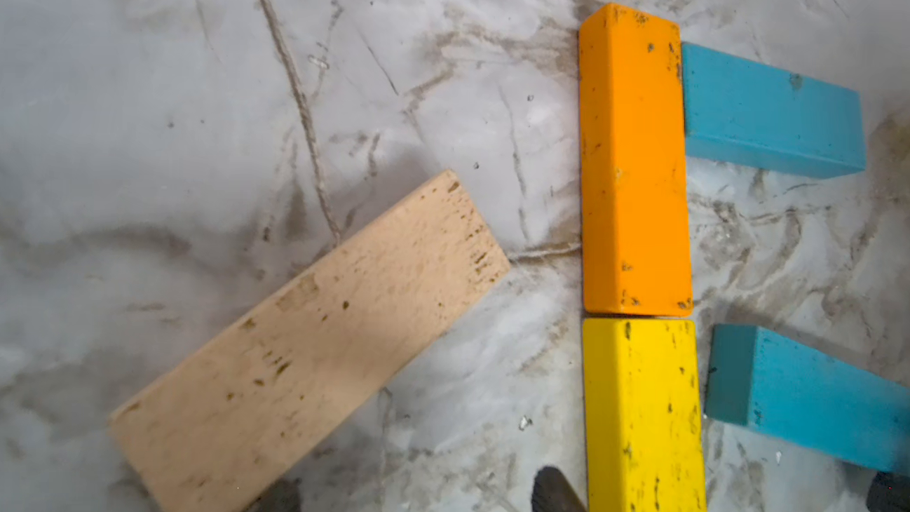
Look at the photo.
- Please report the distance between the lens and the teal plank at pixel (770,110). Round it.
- ~0.16m
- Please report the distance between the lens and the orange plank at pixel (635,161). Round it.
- ~0.14m
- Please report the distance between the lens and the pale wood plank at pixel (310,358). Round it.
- ~0.10m
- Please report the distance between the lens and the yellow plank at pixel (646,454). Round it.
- ~0.13m
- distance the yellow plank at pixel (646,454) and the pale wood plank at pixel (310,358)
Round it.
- ~0.09m
